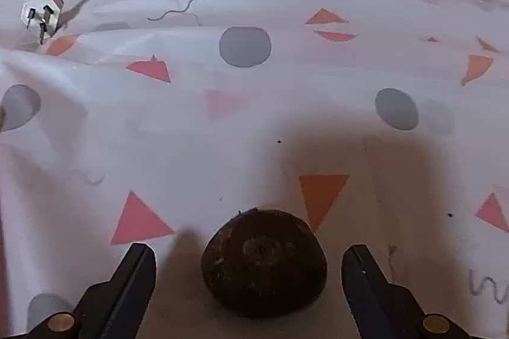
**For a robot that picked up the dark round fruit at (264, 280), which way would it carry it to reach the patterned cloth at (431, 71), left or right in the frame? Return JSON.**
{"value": "right"}

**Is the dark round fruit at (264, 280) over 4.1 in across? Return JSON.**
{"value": false}

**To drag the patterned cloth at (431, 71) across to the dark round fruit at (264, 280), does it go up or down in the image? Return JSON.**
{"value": "down"}

